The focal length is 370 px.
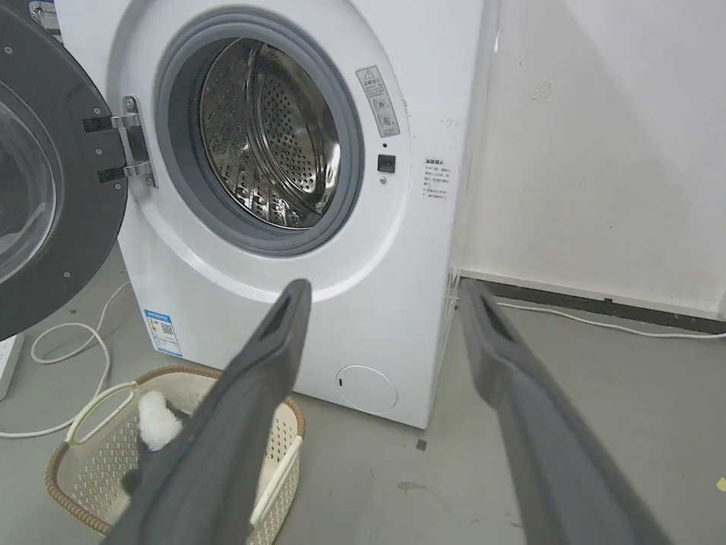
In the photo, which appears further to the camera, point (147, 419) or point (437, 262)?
point (147, 419)

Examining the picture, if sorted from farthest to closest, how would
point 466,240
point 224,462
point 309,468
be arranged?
point 466,240 → point 309,468 → point 224,462

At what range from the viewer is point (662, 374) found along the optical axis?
2.598 ft

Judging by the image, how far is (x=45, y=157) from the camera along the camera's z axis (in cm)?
48.9

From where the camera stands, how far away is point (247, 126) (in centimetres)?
76.1

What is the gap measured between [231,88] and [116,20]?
0.196 metres

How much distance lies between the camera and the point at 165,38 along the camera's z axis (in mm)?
499

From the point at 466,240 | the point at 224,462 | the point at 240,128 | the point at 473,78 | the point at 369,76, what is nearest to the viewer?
the point at 224,462

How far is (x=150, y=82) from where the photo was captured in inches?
21.18

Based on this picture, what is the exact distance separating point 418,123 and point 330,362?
41.7 cm

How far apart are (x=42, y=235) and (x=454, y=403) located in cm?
73.7

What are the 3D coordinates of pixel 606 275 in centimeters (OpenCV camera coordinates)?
(63.1, 0.8, 93.2)

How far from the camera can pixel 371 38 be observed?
1.326 feet

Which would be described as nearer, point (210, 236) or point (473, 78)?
point (473, 78)

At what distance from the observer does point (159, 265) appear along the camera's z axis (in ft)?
2.238

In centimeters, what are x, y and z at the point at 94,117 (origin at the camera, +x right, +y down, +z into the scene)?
(-38.1, -21.9, 52.3)

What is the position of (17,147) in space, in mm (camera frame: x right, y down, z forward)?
(-437, -158, 463)

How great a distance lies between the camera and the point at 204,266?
25.90 inches

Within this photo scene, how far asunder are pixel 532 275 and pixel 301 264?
696mm

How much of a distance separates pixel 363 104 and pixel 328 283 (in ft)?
0.866

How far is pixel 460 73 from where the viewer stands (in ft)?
1.239

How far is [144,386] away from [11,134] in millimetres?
385

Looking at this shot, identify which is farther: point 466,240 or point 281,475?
point 466,240
